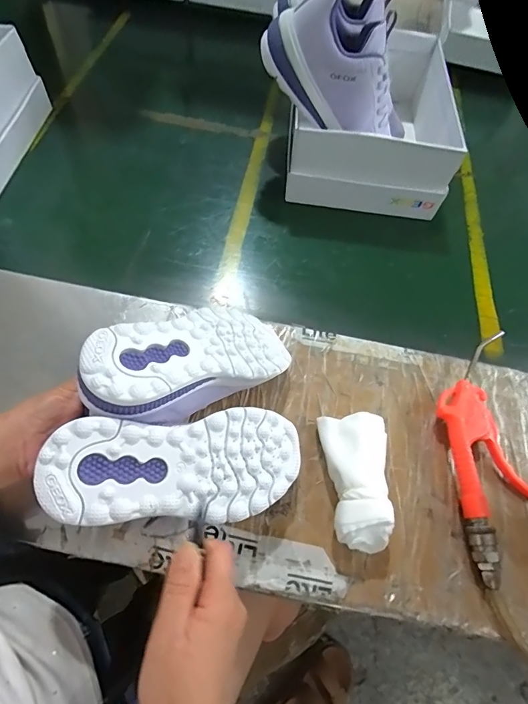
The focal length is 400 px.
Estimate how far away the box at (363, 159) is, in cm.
62.9
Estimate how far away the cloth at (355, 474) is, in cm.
36.3
